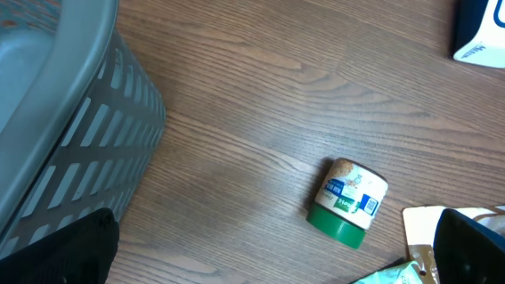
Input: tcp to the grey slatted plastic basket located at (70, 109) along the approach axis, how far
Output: 22 mm from the fingertips.
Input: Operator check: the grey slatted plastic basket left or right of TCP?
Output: It's left for the grey slatted plastic basket.
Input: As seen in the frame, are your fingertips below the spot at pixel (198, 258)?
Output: No.
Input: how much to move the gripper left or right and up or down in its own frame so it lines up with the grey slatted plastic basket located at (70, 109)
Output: Shift 67 mm to the left and 33 mm up.
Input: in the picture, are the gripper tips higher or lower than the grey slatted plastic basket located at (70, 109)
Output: The gripper tips are lower in the picture.
